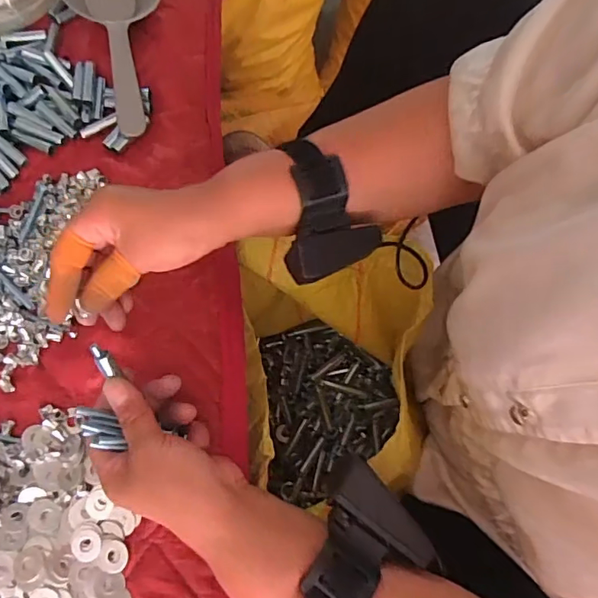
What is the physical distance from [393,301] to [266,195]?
0.797ft

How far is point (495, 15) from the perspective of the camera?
1.668 ft

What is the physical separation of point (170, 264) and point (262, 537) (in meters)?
0.179

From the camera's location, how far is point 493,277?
294 millimetres

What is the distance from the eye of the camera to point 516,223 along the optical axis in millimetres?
305

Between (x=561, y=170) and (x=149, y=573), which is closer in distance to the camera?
(x=561, y=170)

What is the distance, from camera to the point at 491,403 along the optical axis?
0.307 metres

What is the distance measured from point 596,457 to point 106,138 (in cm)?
44.7

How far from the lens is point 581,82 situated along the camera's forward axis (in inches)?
10.38

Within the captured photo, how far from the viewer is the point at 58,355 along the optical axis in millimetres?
397

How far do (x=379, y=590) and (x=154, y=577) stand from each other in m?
0.160

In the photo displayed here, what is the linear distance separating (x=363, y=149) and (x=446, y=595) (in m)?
0.285

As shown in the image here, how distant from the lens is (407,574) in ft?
0.995

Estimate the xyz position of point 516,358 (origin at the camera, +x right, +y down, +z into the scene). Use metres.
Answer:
(0.107, 0.030, 0.271)

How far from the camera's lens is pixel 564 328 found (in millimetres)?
246

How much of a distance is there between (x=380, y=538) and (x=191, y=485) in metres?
0.116

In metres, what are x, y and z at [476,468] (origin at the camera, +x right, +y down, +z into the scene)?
(0.125, 0.125, 0.387)

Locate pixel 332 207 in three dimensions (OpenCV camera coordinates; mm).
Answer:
(21, -65, 368)

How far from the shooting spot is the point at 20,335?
396 mm
